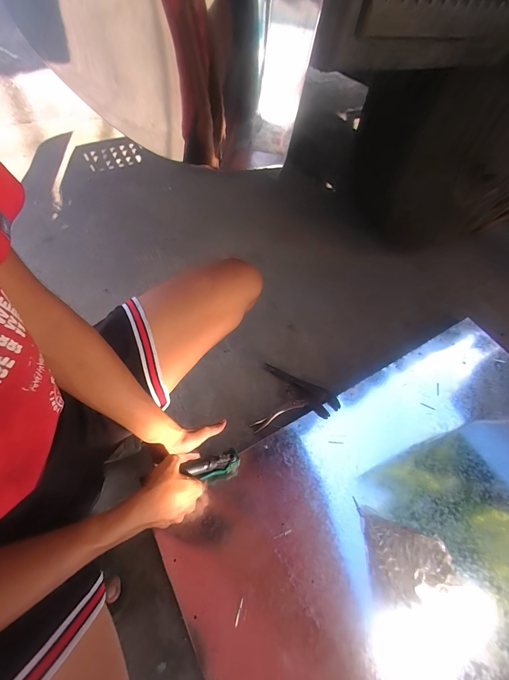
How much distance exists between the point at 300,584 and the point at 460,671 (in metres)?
0.280

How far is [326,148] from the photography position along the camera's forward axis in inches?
48.31

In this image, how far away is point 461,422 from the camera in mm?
704

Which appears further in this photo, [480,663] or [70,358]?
[480,663]

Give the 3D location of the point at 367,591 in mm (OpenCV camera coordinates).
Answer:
(206, 455, 524)

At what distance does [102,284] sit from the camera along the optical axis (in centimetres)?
86.1

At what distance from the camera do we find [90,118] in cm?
123.7

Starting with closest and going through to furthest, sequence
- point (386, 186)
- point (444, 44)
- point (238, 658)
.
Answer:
1. point (444, 44)
2. point (238, 658)
3. point (386, 186)

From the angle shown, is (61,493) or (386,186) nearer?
(61,493)

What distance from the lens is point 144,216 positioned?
40.88 inches

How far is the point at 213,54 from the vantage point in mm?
318

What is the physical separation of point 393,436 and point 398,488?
10.8 centimetres

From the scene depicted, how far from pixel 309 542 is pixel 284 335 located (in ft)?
1.635

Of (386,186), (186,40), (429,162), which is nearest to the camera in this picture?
(186,40)

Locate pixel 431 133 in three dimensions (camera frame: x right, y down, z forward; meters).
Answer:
(0.527, -0.614, 0.869)

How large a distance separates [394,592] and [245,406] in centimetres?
44.5

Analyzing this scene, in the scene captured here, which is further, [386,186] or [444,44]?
[386,186]

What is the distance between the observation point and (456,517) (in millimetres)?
595

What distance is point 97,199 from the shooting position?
1054 mm

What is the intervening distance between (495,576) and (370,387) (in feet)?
1.337

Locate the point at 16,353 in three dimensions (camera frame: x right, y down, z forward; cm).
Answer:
(-19.1, 1.1, 22.9)

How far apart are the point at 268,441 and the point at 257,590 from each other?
0.259 m

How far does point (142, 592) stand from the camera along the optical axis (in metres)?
0.515
